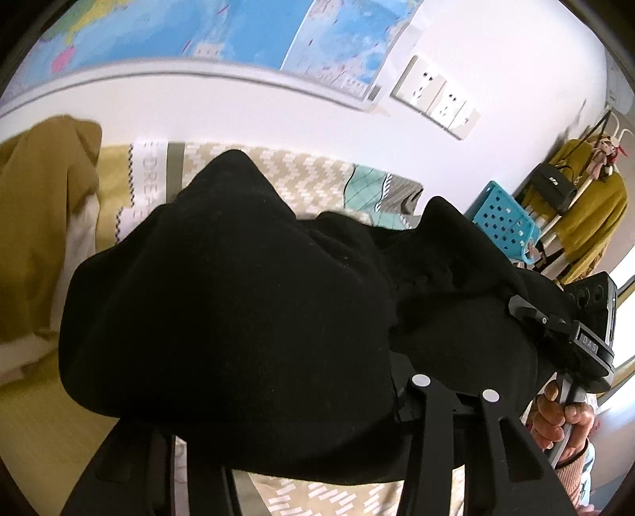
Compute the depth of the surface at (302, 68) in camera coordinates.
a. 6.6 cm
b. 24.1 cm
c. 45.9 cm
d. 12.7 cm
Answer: b
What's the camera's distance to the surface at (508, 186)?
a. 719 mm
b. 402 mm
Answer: a
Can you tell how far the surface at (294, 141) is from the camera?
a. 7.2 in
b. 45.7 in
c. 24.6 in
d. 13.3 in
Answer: d
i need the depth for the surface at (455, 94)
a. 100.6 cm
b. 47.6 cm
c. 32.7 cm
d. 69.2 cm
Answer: c
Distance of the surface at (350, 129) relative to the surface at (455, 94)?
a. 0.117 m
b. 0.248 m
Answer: b
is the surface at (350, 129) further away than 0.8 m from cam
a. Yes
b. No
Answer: b
